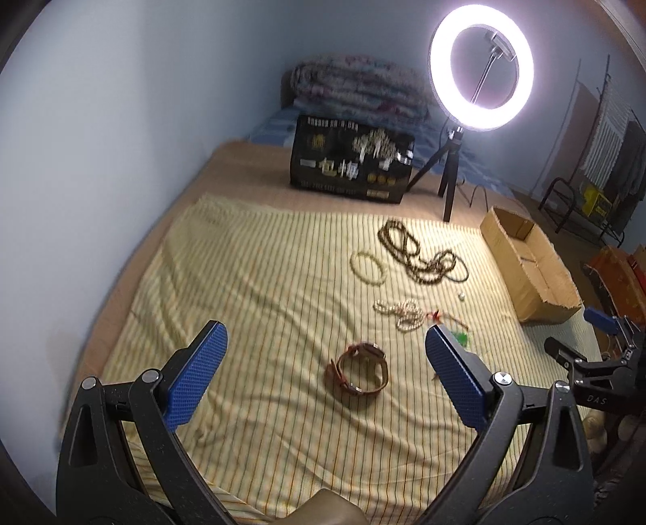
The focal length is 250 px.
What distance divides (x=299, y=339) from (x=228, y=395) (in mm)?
101

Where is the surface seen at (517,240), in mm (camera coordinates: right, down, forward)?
(468, -35, 466)

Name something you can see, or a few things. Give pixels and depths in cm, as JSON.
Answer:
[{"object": "brown watch", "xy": [359, 374], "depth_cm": 24.6}]

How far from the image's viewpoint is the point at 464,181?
66.3 cm

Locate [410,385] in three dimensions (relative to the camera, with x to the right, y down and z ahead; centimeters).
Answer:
(9.7, 14.6, 23.8)

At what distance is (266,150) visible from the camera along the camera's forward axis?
0.579 meters

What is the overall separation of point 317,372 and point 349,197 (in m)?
0.343

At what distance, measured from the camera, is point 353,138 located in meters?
0.429

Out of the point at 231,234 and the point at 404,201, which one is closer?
the point at 231,234

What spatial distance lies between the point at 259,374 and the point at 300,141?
15.33 inches

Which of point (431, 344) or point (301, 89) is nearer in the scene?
point (431, 344)

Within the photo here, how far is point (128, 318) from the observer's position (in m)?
0.232

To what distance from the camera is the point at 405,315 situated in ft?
0.990

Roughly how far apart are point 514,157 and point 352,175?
6.405ft

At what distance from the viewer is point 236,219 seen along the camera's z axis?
0.386 metres

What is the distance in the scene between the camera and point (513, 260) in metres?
0.337

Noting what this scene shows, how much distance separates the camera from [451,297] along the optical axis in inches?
13.06

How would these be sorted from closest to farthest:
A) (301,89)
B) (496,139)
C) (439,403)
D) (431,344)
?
1. (431,344)
2. (439,403)
3. (301,89)
4. (496,139)
